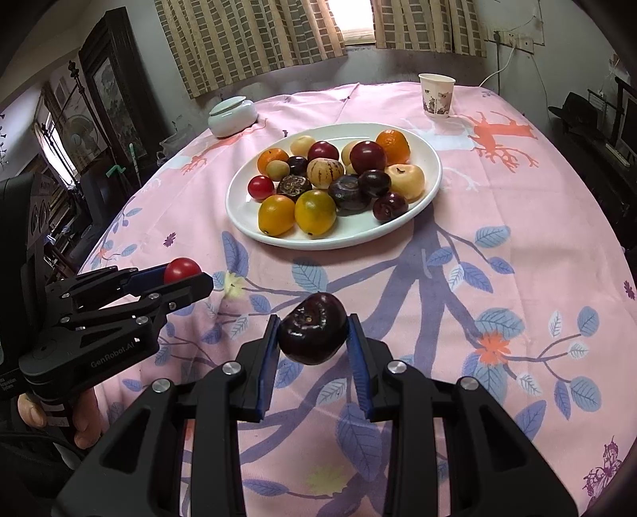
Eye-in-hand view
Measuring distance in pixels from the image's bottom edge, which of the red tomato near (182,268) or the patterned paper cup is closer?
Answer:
the red tomato
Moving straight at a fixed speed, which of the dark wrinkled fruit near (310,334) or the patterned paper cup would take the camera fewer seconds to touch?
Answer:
the dark wrinkled fruit
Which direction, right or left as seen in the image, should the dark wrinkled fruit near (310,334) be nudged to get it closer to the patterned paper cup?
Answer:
right
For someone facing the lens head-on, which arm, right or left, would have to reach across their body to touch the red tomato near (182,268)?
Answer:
left
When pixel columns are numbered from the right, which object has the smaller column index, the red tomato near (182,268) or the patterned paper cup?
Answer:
the patterned paper cup
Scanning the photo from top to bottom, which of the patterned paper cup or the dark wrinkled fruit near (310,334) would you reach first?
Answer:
the patterned paper cup
